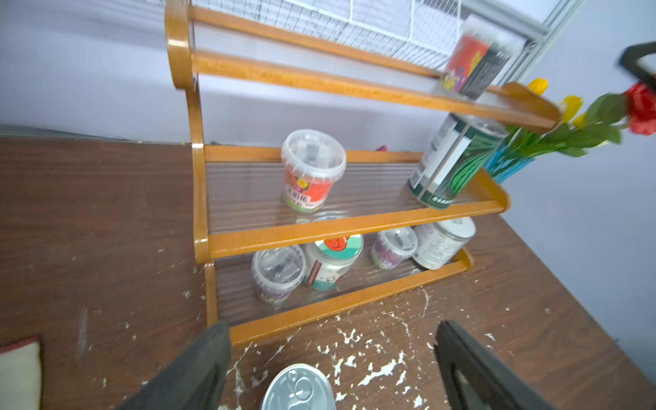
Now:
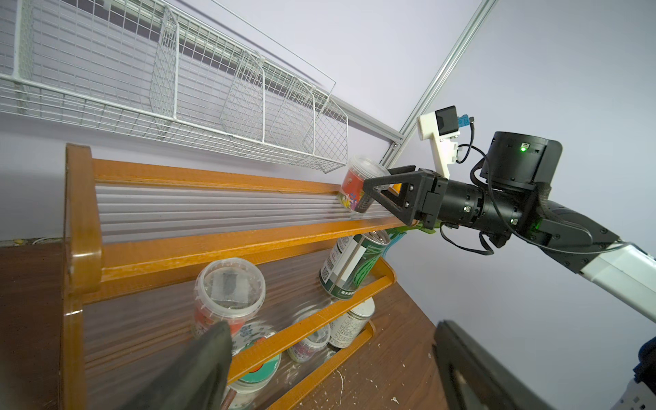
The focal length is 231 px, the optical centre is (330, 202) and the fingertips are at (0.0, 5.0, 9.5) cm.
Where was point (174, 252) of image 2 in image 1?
[251, 65]
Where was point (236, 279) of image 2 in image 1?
[319, 150]
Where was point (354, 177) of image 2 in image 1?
[470, 43]
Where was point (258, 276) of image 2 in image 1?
[339, 150]
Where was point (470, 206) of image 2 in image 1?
out of view
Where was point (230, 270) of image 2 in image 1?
[313, 143]
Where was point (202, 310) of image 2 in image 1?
[287, 166]
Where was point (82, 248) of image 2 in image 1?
[173, 34]
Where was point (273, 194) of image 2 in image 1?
[359, 61]
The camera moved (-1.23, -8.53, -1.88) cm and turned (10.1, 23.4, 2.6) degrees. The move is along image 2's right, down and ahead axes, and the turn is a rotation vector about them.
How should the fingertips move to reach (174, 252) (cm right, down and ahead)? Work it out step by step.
Match in image 1: (251, 65)
Lens distortion: small
Without the rotation = (251, 65) rotated by (-10.1, -23.4, -2.6) degrees = (129, 95)
Parallax in y = 95 - 252 = -157 px
Pixels from centre = 95 - 202 = -107 px
Depth = (focal length * move down - pixels from centre * move ahead) / parallax = (231 * (-8.53) - (-107) * (-1.88)) / (-157) = (-1970.43 - 201.16) / (-157) = -2171.59 / (-157) = 13.8 cm
Right of the camera ~ -9.4 cm
Down from the camera ~ 2.8 cm
Offset = (right, down, depth) - fingertips = (-9.4, 2.8, 13.8) - (0.0, 5.0, 9.5) = (-9.4, -2.2, 4.3) cm
Between the fingers? no
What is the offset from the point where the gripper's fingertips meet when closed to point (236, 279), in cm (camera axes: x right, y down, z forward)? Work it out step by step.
Match in image 1: (319, 150)
Lens distortion: small, but non-square pixels can throw off triangulation
Depth by eye ~ 25.0 cm
Right of the camera ~ -10.2 cm
Down from the camera ~ 7.9 cm
Offset = (right, down, depth) - fingertips = (-10.2, 7.9, 25.0) - (0.0, 5.0, 9.5) = (-10.2, 2.9, 15.5) cm
Between the fingers? no
